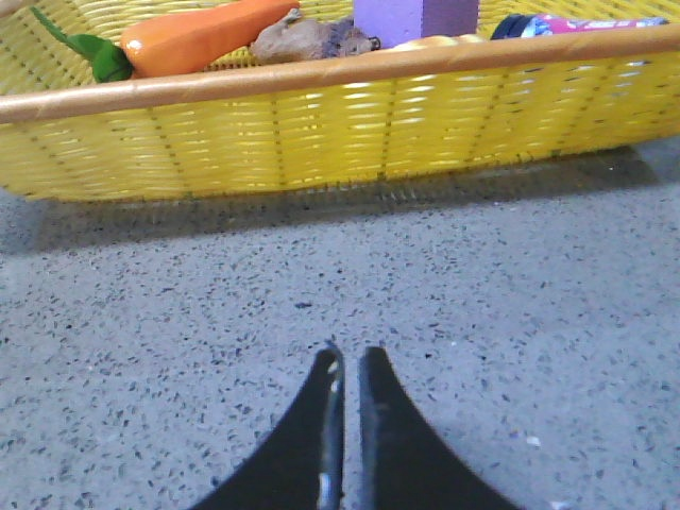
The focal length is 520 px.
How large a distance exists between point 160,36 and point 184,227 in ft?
0.534

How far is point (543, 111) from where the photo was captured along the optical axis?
220 mm

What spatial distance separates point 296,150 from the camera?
218 mm

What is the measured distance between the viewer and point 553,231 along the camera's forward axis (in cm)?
22.5

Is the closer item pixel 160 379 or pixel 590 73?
pixel 160 379

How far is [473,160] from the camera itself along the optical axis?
24.5 cm

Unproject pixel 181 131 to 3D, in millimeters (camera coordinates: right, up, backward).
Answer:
(-62, 43, -197)

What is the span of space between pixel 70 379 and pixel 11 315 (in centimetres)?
4.7

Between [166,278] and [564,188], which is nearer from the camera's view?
[166,278]

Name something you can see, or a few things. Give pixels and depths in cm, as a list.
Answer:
- yellow basket (320, 118): 20.1 cm
- carrot (203, 32): 34.7 cm

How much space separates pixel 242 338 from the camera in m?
0.183

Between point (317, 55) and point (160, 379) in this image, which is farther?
point (317, 55)

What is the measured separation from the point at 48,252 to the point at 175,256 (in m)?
0.057

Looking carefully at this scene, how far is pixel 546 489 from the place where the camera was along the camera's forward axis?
138 millimetres

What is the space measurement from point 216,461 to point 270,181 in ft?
0.415

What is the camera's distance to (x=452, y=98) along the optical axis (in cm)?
20.3

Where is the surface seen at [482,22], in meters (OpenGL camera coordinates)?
(0.112, 0.179, -0.423)

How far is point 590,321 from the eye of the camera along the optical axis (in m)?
0.184
